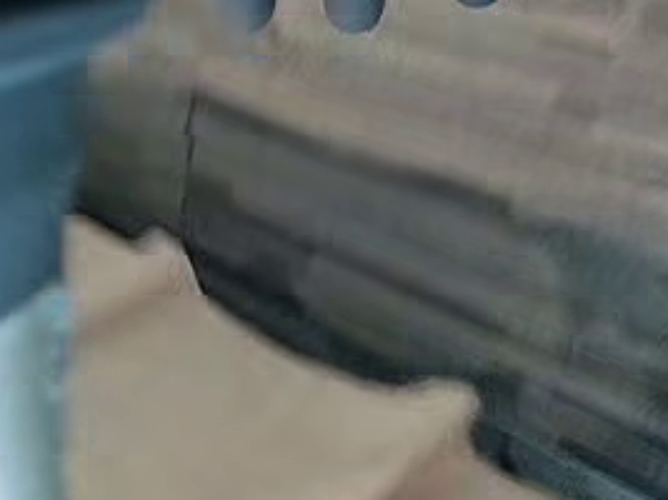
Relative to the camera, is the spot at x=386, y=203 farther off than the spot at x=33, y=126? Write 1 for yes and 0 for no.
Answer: 1
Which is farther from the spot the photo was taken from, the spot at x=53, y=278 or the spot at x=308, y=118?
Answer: spot at x=308, y=118
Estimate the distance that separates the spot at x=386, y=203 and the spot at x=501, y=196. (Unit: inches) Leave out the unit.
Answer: 4.9
